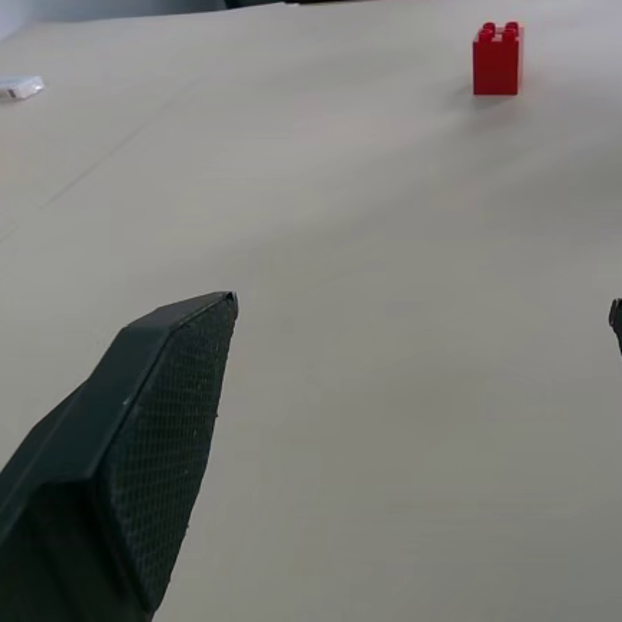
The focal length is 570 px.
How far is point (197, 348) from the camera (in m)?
0.081
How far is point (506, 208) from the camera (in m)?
0.303
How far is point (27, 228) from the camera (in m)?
0.380
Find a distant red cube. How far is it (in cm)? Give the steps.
Position in the image: (496, 58)
Edges: (473, 58), (520, 58)
Span in pixels = 520 − 473 = 47 px
Physical span ≈ 3.5 cm
Distance from the camera = focal length × physical span / span in pixels = 570 × 3.5 / 47 = 42.4 cm
